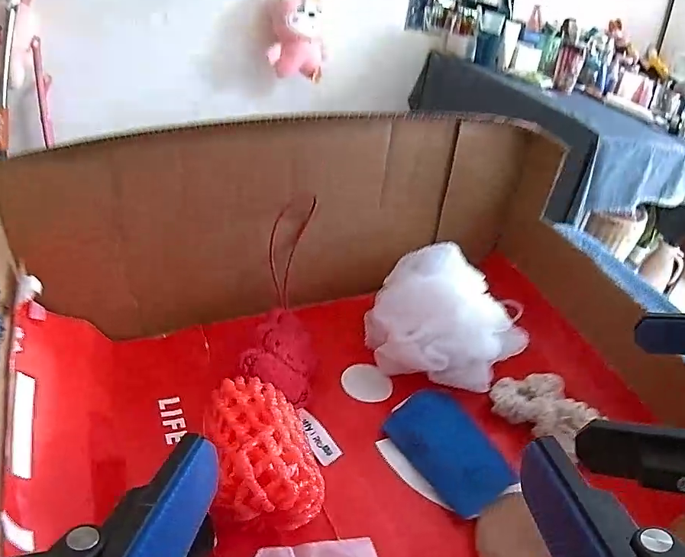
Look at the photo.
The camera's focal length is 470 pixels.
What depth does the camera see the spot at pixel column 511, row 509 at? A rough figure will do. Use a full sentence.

The depth of the spot at pixel column 511, row 509 is 0.21 meters.

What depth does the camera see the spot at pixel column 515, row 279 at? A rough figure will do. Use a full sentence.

The depth of the spot at pixel column 515, row 279 is 0.36 meters.

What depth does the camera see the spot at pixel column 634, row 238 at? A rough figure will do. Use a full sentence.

The depth of the spot at pixel column 634, row 238 is 1.47 meters.

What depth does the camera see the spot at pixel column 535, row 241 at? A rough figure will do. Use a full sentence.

The depth of the spot at pixel column 535, row 241 is 0.34 meters.

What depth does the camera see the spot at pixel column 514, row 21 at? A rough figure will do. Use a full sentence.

The depth of the spot at pixel column 514, row 21 is 1.25 meters.

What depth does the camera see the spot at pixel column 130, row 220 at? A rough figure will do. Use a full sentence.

The depth of the spot at pixel column 130, row 220 is 0.24 meters.

